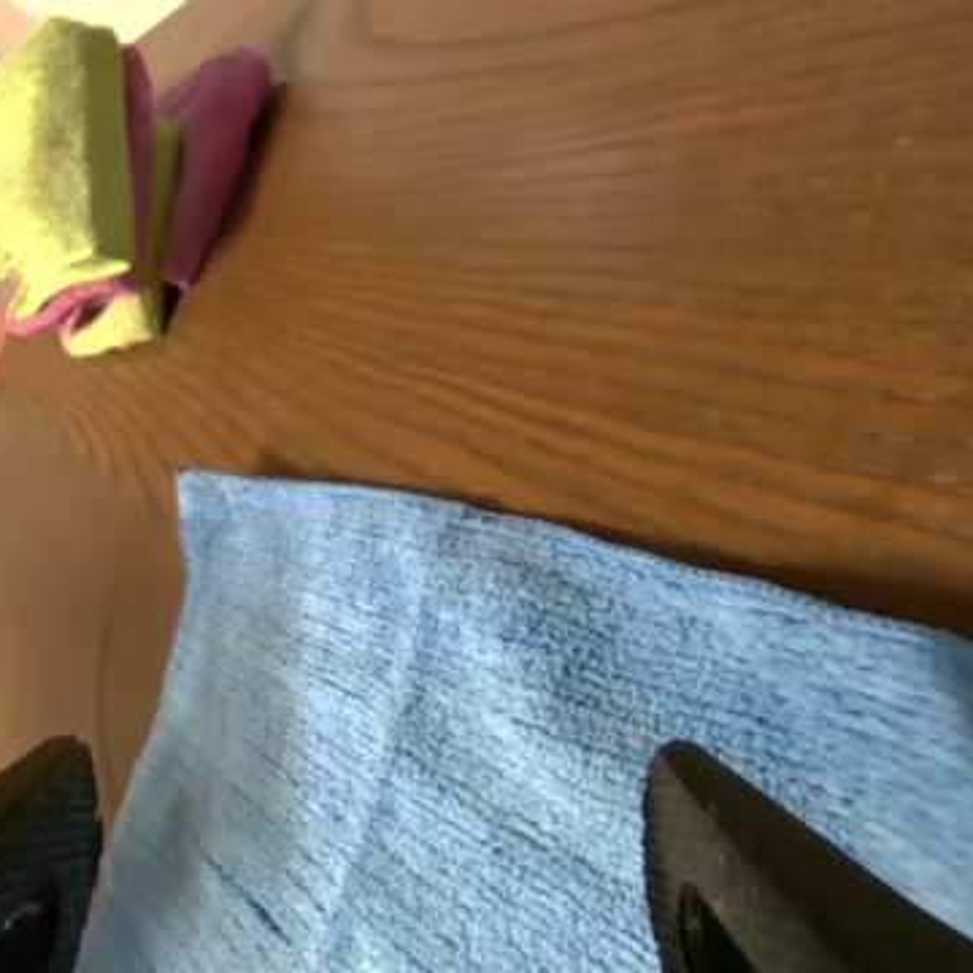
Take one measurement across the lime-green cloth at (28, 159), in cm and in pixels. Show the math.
Real size ≈ 11.9 cm
Edge pixels: (18, 50), (43, 300)
Size in the image = √((43 − 18)² + (300 − 50)²) = 251 px
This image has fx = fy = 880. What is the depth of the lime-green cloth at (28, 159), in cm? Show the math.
Distance from the camera = focal length × real size / size in the image = 880 × 11.9 / 251 = 41.7 cm
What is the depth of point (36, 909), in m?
0.071
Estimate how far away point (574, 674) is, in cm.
18.1
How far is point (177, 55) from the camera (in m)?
0.653
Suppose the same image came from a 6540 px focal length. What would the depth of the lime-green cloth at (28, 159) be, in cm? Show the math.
Distance from the camera = focal length × real size / size in the image = 6540 × 11.9 / 251 = 310.1 cm
